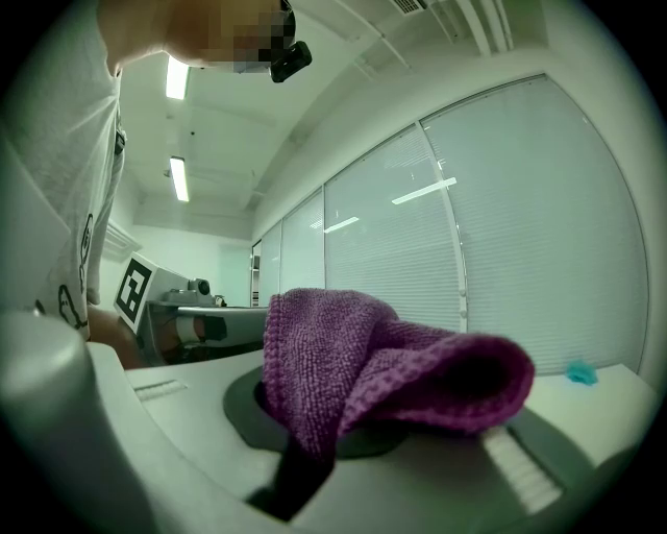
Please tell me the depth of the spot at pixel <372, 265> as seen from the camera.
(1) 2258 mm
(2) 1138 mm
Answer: (2) 1138 mm
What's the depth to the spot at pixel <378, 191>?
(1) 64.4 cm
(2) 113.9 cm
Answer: (2) 113.9 cm
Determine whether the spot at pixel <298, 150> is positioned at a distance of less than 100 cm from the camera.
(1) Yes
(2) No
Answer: (2) No
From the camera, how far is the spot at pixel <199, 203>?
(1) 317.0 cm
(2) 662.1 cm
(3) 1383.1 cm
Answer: (1) 317.0 cm
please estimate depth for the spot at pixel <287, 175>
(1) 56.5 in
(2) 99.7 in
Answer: (2) 99.7 in
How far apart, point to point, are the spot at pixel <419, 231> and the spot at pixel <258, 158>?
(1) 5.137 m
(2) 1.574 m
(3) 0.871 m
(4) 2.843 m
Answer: (4) 2.843 m
